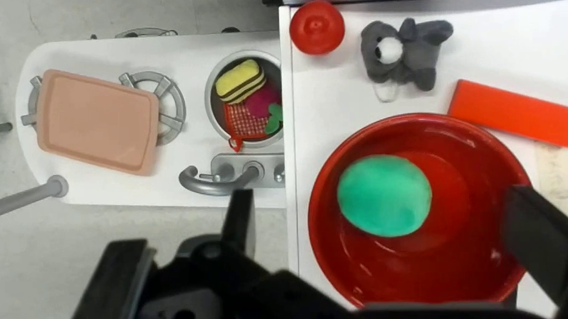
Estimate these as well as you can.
If this photo were flipped left-to-right, would the grey plush toy appear to the left or right of the red pepper at column 317, row 27?
Left.
Suppose the image is rotated so its right edge becomes the top edge. Would the grey plush toy be below or above the red pepper at column 317, row 27?
Above.
Hit the red bowl at column 462, row 268 from its right side, as seen in the image: would it move toward the picture's middle?
Yes.
After a horizontal flip (left swapped with right), which half of the image would the orange block at column 518, row 113 be in, right or left?
Left.
